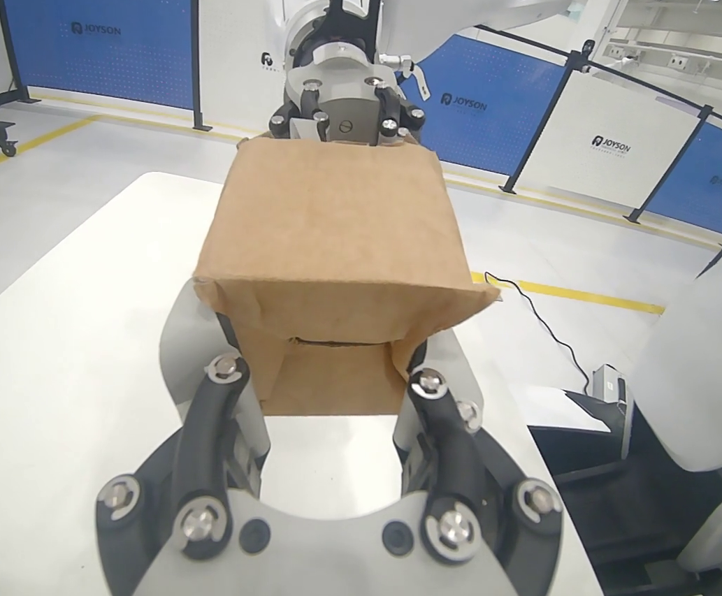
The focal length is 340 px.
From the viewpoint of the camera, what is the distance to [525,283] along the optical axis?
2040 mm

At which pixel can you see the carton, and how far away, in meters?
(330, 234), 0.100 meters

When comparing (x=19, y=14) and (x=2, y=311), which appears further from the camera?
(x=19, y=14)

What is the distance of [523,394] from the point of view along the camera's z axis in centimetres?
78.6

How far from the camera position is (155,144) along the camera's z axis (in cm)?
227.2

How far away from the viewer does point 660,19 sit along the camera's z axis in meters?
3.439

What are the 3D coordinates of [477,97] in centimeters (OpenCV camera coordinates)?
(96.9, -167.4, 284.7)

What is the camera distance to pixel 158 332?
0.342 metres

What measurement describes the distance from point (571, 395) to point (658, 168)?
3.757m

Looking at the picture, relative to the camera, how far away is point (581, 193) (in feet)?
11.455

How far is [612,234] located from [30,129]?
4719 mm

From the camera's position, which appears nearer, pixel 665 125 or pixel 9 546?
pixel 9 546

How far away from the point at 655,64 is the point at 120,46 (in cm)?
504.5

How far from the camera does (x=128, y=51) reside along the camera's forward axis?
2.338 m

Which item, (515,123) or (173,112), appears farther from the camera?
(515,123)

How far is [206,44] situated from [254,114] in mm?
590

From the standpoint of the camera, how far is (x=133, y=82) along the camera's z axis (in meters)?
2.481

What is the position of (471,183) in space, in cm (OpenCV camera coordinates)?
(105.3, -109.6, 329.6)
